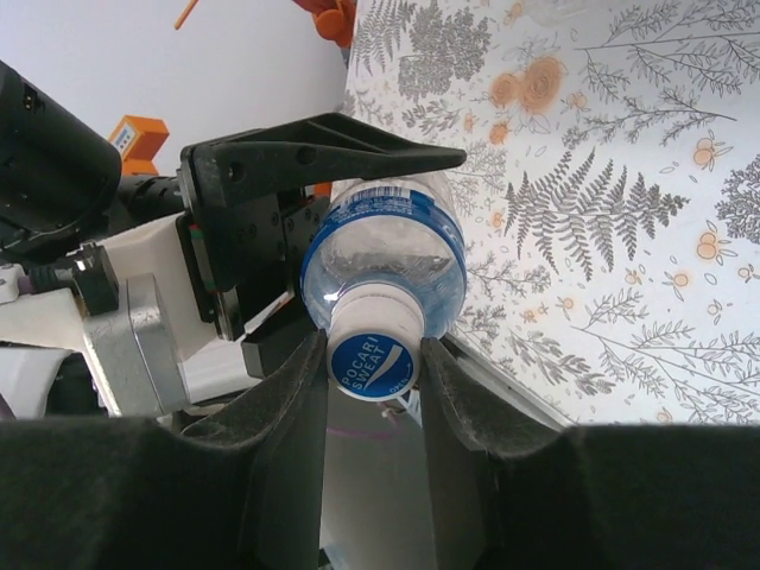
Q: Distance from the end of the fingers to the bottle cap at [373, 348], please. Answer in centimeters. Return JSON.
A: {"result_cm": 1.5}
